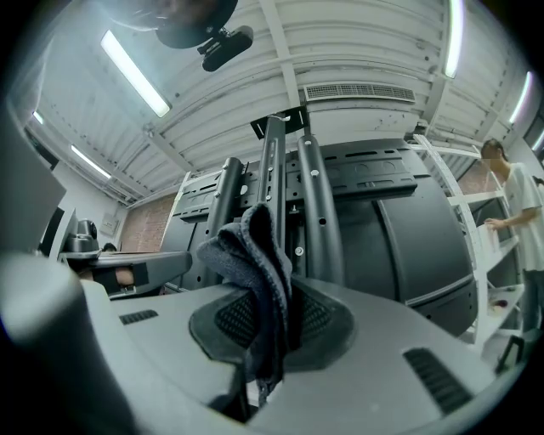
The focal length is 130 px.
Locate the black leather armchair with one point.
I'd need a view that shows the black leather armchair, and this one doesn't.
Find the cloth and give the pixel.
column 253, row 255
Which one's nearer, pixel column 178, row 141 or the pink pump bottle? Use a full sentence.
No pink pump bottle in view, so I can't say.
Depth-wise, pixel column 218, row 242 or pixel column 176, row 173: which comes first? Use a full sentence.
Weighing pixel column 218, row 242 against pixel column 176, row 173 for camera distance, the nearer is pixel column 218, row 242.
